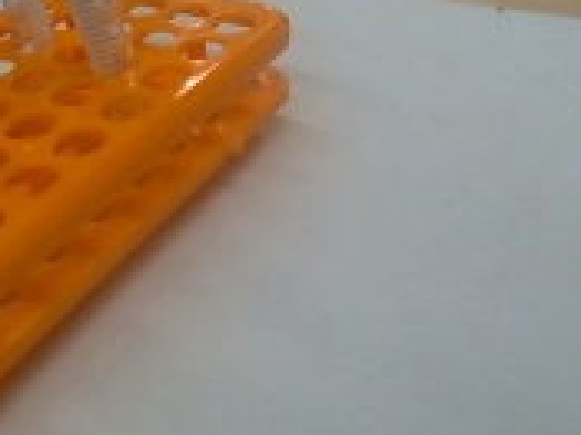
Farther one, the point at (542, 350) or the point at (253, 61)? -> The point at (253, 61).
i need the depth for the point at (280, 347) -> ~22.2 cm.
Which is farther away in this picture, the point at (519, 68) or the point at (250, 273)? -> The point at (519, 68).
